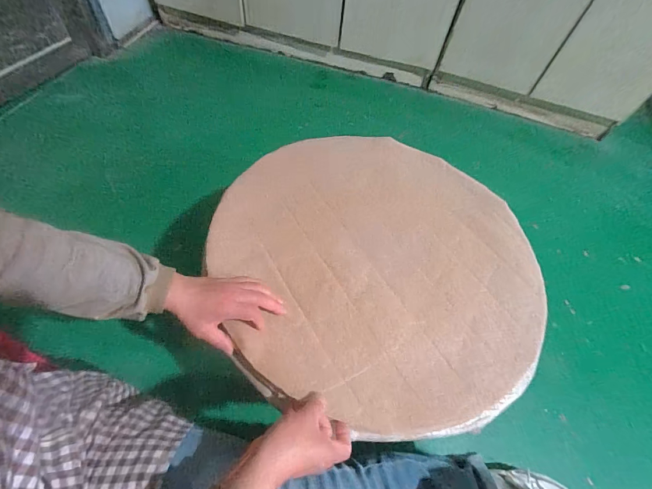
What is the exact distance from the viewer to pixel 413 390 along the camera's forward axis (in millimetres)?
434

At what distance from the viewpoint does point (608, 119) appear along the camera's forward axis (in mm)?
1155

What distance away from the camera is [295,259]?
531 millimetres

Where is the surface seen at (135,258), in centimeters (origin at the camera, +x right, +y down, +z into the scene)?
(-23.9, 1.7, 41.0)

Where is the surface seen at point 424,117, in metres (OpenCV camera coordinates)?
(0.405, -0.523, 1.351)

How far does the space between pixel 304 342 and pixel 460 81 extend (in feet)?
4.015

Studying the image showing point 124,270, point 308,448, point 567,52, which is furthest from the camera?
point 567,52

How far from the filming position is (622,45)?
1.023 meters

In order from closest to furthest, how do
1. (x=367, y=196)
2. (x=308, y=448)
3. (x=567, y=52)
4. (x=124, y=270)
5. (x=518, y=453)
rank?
(x=308, y=448) → (x=124, y=270) → (x=367, y=196) → (x=518, y=453) → (x=567, y=52)

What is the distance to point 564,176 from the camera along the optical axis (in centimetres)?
112.5

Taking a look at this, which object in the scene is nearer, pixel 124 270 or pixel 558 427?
pixel 124 270

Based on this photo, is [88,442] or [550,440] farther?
[550,440]

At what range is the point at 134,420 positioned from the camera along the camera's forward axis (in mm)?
404

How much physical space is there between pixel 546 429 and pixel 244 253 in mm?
739

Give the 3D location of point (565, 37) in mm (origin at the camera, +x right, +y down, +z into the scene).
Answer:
(774, -669, 1058)

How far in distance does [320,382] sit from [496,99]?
1275 mm

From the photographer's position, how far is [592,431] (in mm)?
680

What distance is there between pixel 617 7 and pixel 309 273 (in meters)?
1.236

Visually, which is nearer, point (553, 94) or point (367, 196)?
point (367, 196)

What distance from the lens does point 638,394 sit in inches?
28.24

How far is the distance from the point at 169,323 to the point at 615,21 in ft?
4.988

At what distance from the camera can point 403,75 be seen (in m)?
1.299

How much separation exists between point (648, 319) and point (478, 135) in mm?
805
